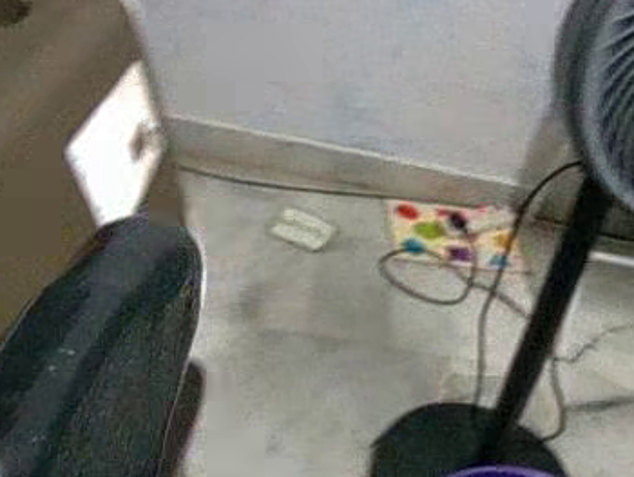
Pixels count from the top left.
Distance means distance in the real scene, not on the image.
> Next, the distance between the spot at <151, 116> and the spot at <26, 91>. Use a full sentence.
Between the spot at <151, 116> and the spot at <26, 91>, the distance is 10.5 centimetres.
> What's the range from the camera to the spot at <308, 280>? Use a full sentence.
From the look of it, the spot at <308, 280> is 128.3 centimetres from the camera.
> Say the depth of the spot at <49, 111>. Use a full sentence.
From the viewpoint of this photo, the spot at <49, 111> is 29.2 centimetres away.
